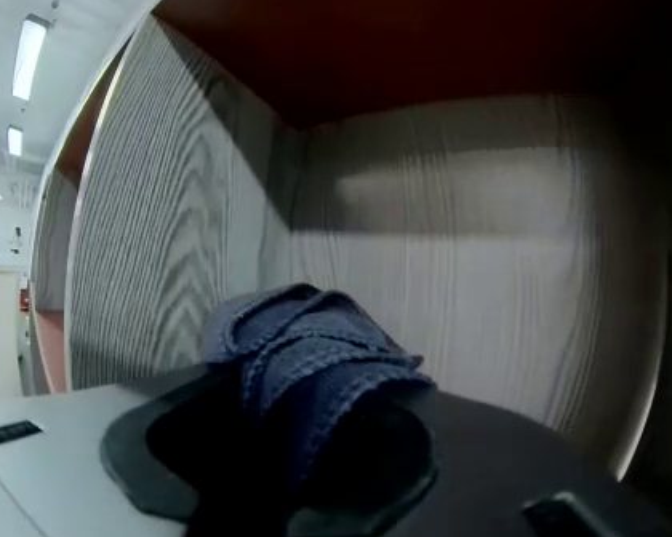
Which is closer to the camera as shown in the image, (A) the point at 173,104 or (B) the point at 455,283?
(A) the point at 173,104

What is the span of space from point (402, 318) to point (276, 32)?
17.1cm

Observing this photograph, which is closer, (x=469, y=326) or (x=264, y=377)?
(x=264, y=377)

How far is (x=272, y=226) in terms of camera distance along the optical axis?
155mm

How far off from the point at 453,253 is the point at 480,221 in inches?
0.96

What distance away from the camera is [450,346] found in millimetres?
140

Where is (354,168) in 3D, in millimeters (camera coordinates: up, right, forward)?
(69, 15, 162)

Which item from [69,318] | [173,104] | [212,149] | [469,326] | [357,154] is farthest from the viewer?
[357,154]

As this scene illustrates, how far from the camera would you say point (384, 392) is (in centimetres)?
7.7

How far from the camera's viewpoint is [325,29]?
84 mm

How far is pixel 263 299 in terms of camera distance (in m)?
0.109

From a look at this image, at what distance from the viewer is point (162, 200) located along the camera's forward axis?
0.264 feet

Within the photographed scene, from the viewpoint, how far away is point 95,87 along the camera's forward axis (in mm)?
84

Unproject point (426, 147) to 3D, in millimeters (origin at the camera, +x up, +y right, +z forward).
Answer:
(75, 61, 145)

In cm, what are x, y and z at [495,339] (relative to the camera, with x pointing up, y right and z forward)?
(-4.1, 9.1, 13.1)

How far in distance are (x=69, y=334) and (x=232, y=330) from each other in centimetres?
6.3

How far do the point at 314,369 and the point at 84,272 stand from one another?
8.8 centimetres

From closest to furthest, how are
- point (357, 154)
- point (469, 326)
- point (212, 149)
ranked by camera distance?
point (212, 149) < point (469, 326) < point (357, 154)

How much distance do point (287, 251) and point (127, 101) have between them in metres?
0.134

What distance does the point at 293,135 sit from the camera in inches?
6.73

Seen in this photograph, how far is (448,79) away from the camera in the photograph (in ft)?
0.383

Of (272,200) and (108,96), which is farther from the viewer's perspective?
(272,200)

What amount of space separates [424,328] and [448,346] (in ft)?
0.057
